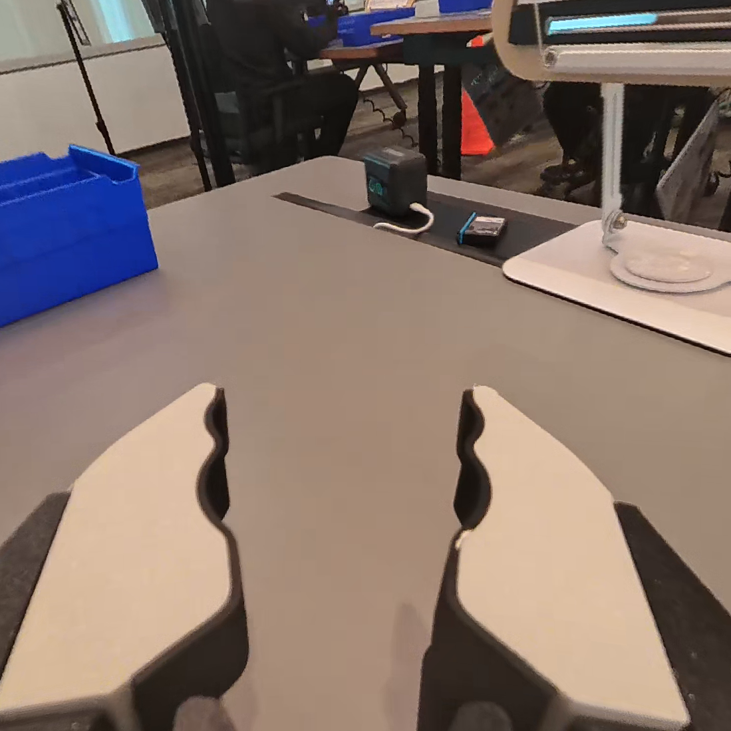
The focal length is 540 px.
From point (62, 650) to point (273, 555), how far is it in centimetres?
20.4

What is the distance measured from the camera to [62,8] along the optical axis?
8.139ft

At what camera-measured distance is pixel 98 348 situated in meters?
0.453

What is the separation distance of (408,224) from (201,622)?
0.594m

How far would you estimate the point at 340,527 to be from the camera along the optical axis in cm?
26.6

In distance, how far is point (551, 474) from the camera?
9.7cm

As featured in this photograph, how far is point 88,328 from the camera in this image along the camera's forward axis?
0.484m

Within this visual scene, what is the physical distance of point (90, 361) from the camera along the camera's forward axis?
43.5 centimetres

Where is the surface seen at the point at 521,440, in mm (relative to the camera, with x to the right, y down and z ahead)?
(30, 16, 106)

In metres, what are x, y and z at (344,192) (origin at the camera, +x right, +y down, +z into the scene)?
(-0.029, -0.221, 0.749)

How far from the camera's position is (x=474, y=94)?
278.4 centimetres

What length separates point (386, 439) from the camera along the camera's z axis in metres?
0.321

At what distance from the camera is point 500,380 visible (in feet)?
1.187

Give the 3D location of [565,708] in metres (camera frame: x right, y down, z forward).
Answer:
(0.023, 0.039, 0.057)
